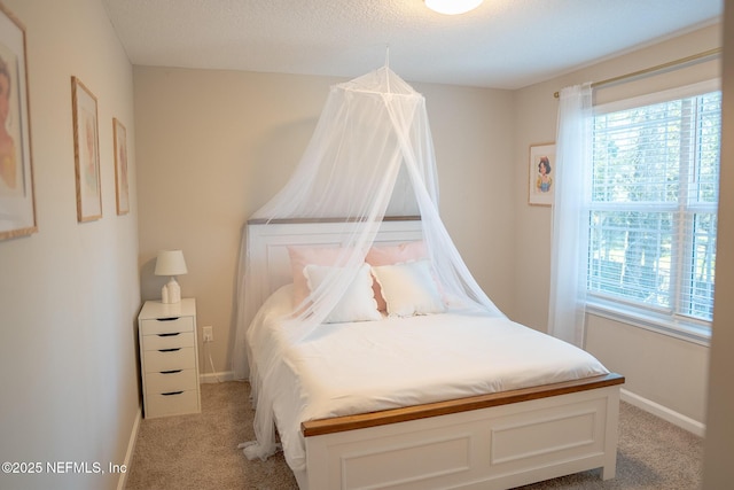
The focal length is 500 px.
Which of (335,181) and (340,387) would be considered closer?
(340,387)

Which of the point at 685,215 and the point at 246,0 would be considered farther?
the point at 685,215

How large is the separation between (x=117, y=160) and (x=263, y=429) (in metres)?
1.74

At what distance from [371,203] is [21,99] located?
2.23 meters

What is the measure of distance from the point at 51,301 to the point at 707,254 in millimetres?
3379

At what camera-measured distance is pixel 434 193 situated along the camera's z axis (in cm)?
339

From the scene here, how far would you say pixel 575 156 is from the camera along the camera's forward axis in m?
3.77

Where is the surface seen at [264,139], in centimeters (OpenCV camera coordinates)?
(-83, -86, 403)

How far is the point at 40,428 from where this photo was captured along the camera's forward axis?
52.3 inches

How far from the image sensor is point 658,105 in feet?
10.7

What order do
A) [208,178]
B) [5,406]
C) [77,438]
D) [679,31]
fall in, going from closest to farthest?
1. [5,406]
2. [77,438]
3. [679,31]
4. [208,178]

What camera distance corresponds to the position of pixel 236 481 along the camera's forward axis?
262 cm

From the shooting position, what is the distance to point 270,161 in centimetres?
406

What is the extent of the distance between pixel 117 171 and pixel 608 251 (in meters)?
3.37

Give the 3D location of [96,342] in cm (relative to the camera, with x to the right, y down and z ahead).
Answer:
(-115, 41, 211)

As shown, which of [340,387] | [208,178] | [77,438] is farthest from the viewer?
[208,178]

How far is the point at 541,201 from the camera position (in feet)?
14.3

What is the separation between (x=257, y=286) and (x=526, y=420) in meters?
2.28

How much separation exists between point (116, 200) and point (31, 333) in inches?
63.9

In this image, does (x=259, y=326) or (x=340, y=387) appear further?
(x=259, y=326)

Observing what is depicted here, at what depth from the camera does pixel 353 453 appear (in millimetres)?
2189

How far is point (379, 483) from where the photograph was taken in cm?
225

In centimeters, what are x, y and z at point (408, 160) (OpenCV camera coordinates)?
(27, -54, 316)
